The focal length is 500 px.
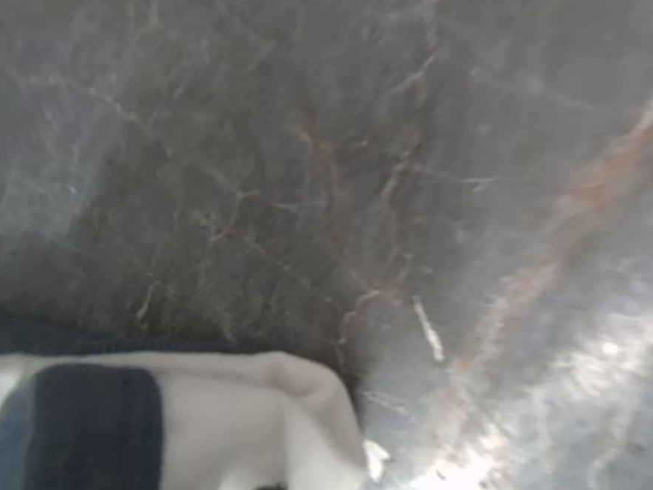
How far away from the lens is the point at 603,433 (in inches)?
4.24

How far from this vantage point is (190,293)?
4.63 inches

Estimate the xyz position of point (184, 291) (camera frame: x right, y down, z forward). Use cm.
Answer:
(-3.0, 1.0, 11.8)

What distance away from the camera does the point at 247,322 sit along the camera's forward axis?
11.7 cm

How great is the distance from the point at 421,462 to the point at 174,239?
0.243ft

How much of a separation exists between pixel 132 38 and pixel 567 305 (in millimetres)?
102

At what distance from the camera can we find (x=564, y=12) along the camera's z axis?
8.9 centimetres

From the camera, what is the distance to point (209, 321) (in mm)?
119

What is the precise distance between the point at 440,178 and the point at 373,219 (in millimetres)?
16

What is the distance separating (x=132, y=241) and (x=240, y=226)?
2.4 centimetres

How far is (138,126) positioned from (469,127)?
6.7cm

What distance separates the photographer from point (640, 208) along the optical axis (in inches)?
3.71

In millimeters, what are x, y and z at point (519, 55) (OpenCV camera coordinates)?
(38, -35, 92)

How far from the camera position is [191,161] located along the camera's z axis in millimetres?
110

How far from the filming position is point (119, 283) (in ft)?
0.393

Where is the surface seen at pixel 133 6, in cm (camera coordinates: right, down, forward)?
(-3.5, -4.3, 10.5)

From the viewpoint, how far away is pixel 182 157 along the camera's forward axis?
0.110 m
